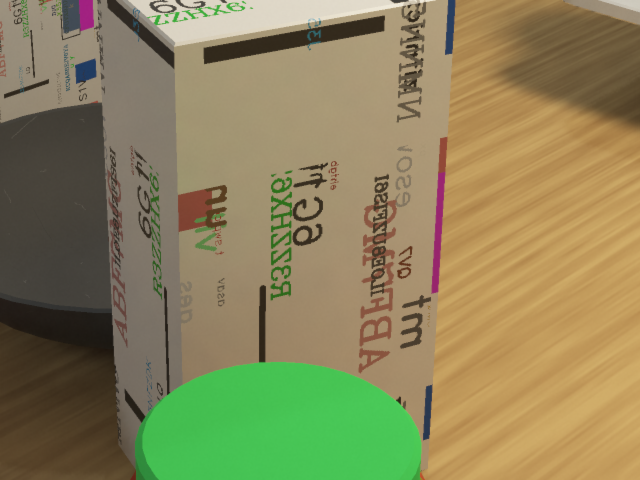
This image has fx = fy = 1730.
Query: How far back from the lens is the point at (162, 441)? Use cm. Roughly is fine.
Result: 45 centimeters.
Query: How far back from the lens is the point at (104, 191)? Use cm. Roughly is fine.
Result: 75 centimeters.
Query: How far back from the lens is the point at (85, 241)? Use cm. Roughly is fine.
Result: 73 centimeters.
Query: How far back from the lens is the point at (196, 49)? Use cm. Roughly is fine.
Result: 48 centimeters.
Query: How far back from the lens is the point at (560, 159)? Use cm. Roughly is fine.
Result: 82 centimeters.
